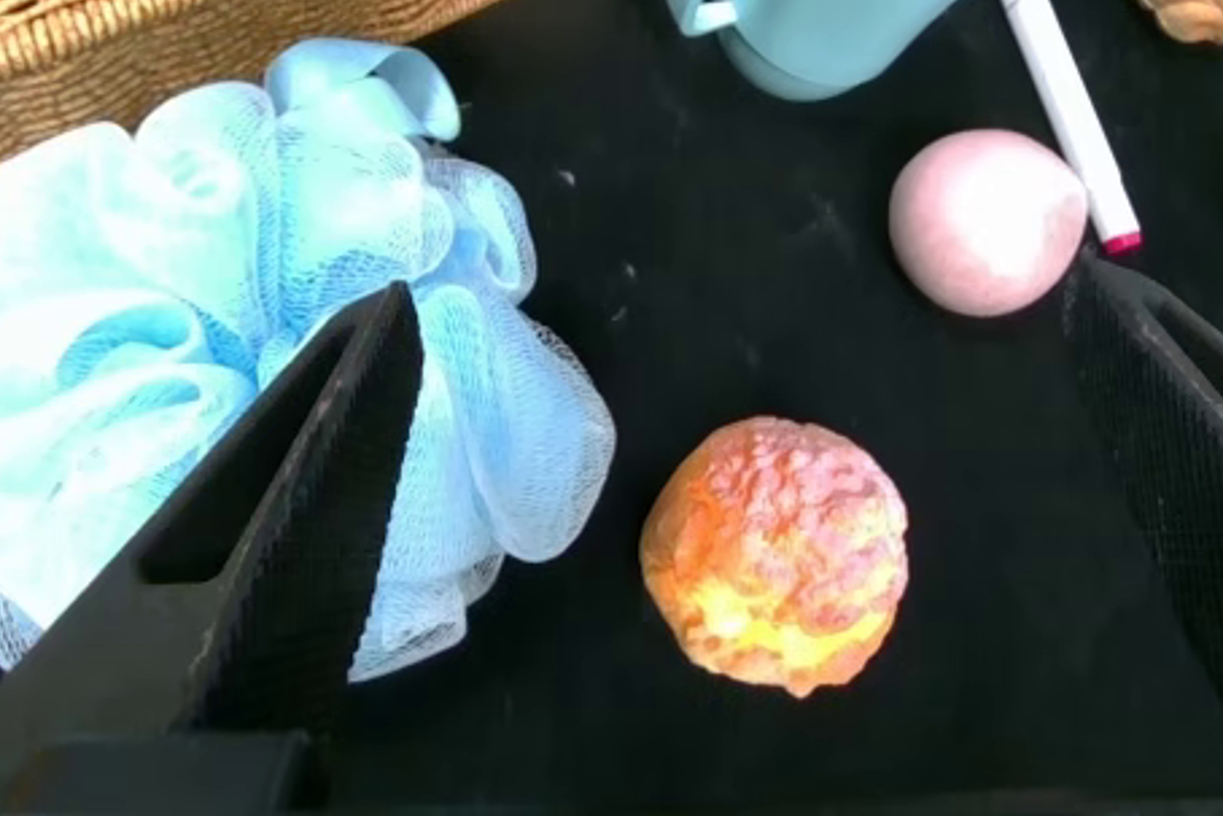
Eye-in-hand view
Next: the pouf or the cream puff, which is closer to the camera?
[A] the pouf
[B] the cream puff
[A] the pouf
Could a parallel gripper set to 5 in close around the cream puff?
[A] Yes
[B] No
[A] Yes
